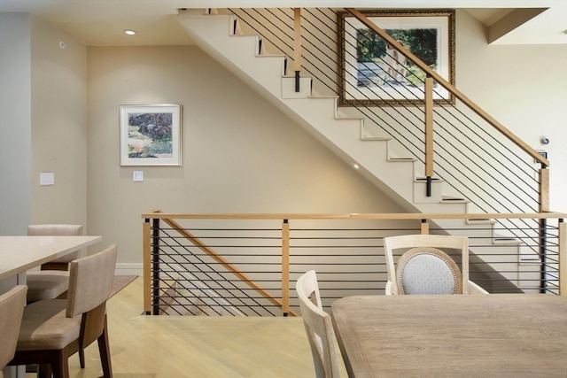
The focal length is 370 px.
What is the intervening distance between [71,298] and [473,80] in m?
4.77

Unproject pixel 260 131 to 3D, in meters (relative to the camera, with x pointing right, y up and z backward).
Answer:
(-0.28, 0.71, -4.62)

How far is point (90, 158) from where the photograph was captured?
15.1 ft

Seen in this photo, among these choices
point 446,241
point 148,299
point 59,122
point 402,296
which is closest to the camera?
point 402,296

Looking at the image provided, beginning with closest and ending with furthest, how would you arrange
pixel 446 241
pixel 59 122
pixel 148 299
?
1. pixel 446 241
2. pixel 148 299
3. pixel 59 122

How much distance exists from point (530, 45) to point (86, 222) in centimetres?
590

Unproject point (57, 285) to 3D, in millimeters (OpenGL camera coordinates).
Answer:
(-1370, -584, -2250)

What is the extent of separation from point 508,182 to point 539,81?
130 centimetres

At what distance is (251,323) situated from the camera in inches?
117

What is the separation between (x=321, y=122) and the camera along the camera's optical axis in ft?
11.7

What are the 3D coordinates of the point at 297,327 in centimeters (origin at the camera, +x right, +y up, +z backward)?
(11, -108, -290)

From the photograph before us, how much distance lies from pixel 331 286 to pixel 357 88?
253 cm

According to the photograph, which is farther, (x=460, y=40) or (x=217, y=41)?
(x=460, y=40)

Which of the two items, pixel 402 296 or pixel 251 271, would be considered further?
pixel 251 271

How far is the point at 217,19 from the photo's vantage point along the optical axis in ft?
11.6

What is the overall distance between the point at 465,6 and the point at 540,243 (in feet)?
7.49

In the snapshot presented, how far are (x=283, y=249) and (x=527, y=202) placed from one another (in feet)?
11.0

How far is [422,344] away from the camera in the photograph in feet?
3.67

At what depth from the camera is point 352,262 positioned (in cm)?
470

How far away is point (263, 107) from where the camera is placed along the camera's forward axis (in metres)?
4.61

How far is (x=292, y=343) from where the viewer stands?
2639 millimetres

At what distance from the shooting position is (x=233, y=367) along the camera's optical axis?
2326 millimetres
